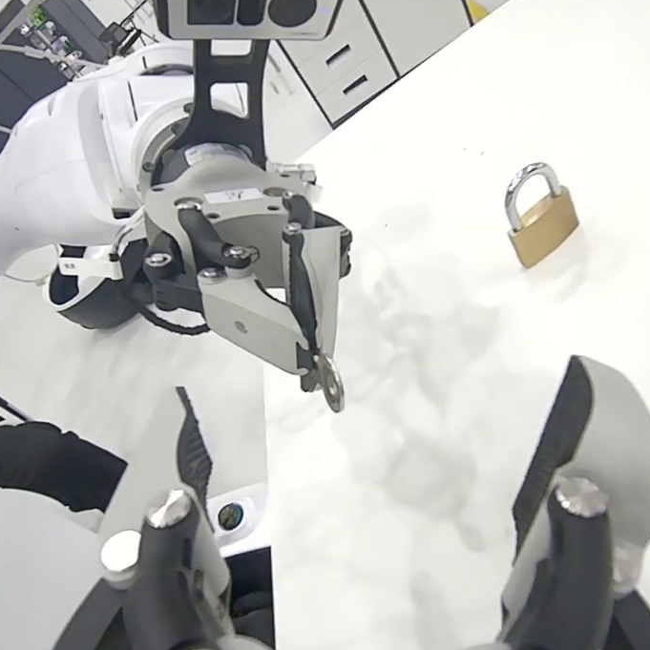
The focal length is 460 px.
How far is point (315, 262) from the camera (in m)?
0.161
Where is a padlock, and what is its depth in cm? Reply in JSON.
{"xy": [542, 220], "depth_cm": 28.2}
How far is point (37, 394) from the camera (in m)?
2.599
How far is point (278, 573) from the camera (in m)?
0.297
